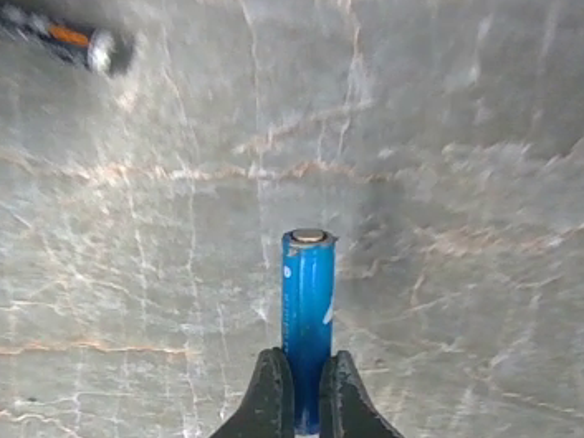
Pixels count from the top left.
The actual distance between the spot at pixel (204, 220) and the spot at pixel (260, 387) is close to 72 mm.
A string stretched from the spot at pixel (445, 126) to the spot at pixel (63, 149) would measure 95 mm.
In this photo, of the spot at pixel (260, 387) and the spot at pixel (204, 220), the one closer to the camera is the spot at pixel (260, 387).
The spot at pixel (71, 147) sits 183 mm from the camera.
From the spot at pixel (71, 147) to the spot at pixel (487, 68) it is 103 mm.
